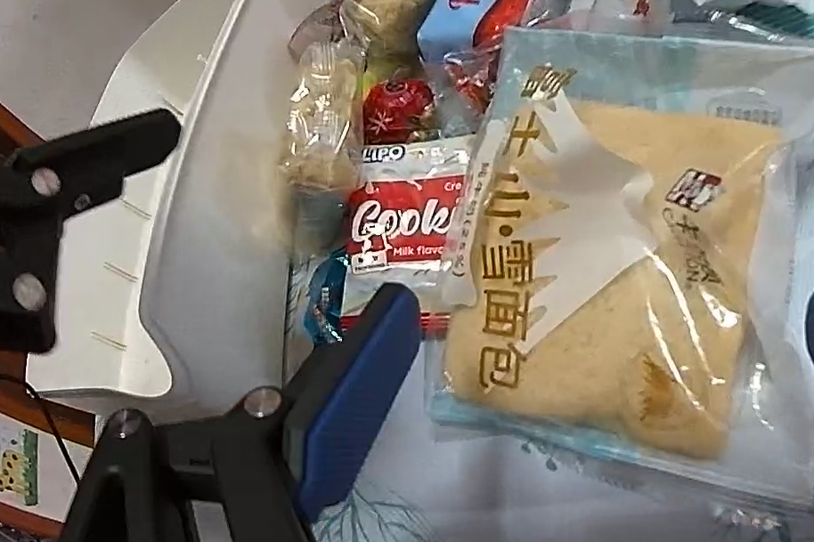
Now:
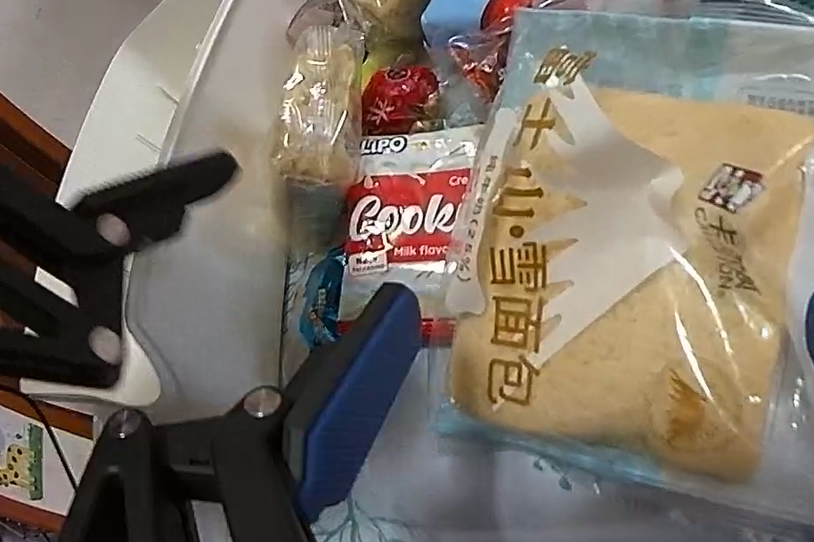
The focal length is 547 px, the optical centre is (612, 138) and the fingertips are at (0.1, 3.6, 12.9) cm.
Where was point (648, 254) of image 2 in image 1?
[623, 251]
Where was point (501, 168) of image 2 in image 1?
[492, 174]
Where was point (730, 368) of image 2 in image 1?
[697, 353]
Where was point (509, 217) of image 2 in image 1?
[499, 217]
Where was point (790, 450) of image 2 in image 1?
[754, 429]
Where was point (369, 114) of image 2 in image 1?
[369, 124]
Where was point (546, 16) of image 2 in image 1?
[533, 35]
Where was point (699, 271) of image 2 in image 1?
[669, 266]
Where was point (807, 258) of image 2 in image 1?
[768, 255]
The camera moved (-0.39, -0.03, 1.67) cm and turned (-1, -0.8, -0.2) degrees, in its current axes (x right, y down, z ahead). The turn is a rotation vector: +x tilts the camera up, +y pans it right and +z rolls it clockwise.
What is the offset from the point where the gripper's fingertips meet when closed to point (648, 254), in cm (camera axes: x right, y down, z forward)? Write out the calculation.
Same point in image 1: (623, 251)
Lens distortion: small
Without the rotation = (623, 251) rotated by (1, 0.8, 0.2) degrees = (630, 241)
Shift in x = 630 − 648 = -18 px
Pixels from centre = 630 − 612 = 18 px
Depth = (focal length × move right − pixels from centre × move ahead) / shift = (547 × (-0.39) − 18 × 1.67) / (-18) = (-213.33 − 30.06) / (-18) = -243.39 / (-18) = 13.5 cm
Right of the camera = (x − centre x) × depth / focal length = (648 − 612) × 13.5 / 547 = 0.9 cm
Down from the camera = (y − centre y) × depth / focal length = (254 − 138) × 13.5 / 547 = 2.9 cm
Offset = (right, down, depth) − fingertips = (0.9, 2.9, 13.5) − (0.1, 3.6, 12.9) = (0.8, -0.7, 0.6) cm
Would the fingertips close on that exact spot? maybe
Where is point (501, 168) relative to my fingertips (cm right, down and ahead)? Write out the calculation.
Same point in image 1: (492, 174)
Lens distortion: small
Without the rotation = (492, 174) rotated by (1, 0.8, 0.2) degrees = (500, 164)
Shift in y = 164 − 168 = -4 px, too small to triangulate
Depth by eye ≈ 14.5 cm
Right of the camera = (x − centre x) × depth / focal length = (501 − 612) × 14.5 / 547 = -2.9 cm
Down from the camera = (y − centre y) × depth / focal length = (168 − 138) × 14.5 / 547 = 0.8 cm
Offset = (right, down, depth) − fingertips = (-2.9, 0.8, 14.5) − (0.1, 3.6, 12.9) = (-3.0, -2.8, 1.6) cm
Would the fingertips close on that exact spot? no
